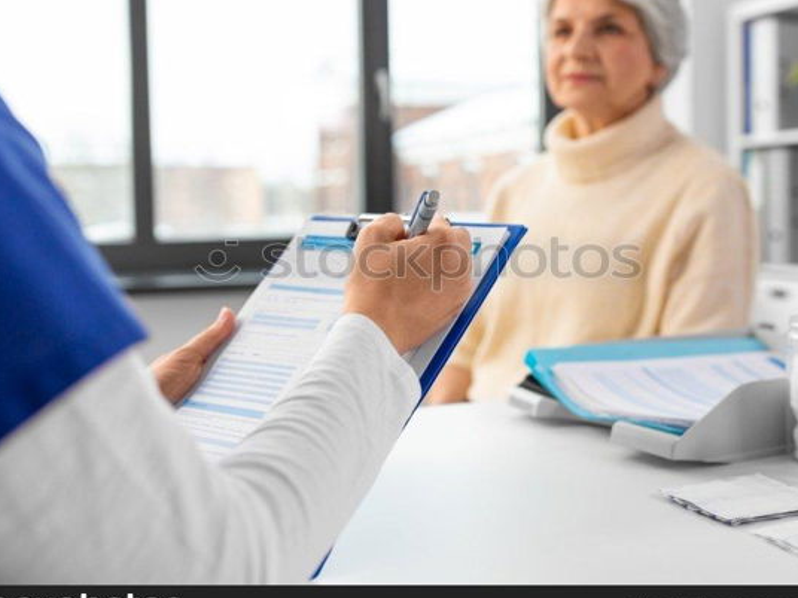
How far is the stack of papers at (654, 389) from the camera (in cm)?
119.7
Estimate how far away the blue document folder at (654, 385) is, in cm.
129.3
